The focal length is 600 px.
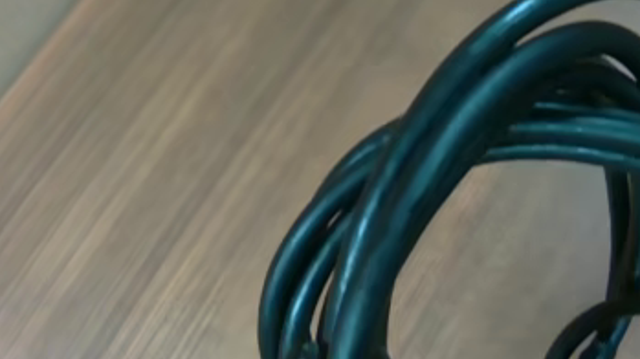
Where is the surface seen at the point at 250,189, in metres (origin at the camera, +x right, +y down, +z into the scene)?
(-0.043, 0.006, 0.377)

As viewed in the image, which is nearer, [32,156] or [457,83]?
[457,83]

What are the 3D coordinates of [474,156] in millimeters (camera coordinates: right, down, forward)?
(25, -4, 95)

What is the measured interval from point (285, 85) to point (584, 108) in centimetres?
30.6

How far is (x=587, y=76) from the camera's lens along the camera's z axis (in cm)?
10.6

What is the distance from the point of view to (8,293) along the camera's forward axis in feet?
1.35

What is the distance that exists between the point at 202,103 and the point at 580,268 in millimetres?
264

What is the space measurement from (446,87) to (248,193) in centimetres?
29.3

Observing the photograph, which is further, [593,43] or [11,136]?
[11,136]

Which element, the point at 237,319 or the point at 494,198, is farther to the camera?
the point at 237,319

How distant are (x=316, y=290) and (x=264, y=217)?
0.839 feet

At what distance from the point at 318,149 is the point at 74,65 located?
0.763 ft

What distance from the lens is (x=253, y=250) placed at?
0.36m

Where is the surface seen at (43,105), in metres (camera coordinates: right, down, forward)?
(-0.216, -0.058, 0.471)

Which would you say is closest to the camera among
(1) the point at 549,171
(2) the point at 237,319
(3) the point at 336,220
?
(3) the point at 336,220

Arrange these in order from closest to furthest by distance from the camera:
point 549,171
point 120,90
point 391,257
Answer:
point 391,257 < point 549,171 < point 120,90

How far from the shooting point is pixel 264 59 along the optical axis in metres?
0.41

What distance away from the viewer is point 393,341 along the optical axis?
311mm

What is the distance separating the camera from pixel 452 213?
32.6cm

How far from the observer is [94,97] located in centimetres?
45.5

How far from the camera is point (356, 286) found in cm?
8.5

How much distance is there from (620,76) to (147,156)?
351mm

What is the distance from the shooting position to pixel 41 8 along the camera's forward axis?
0.49 m
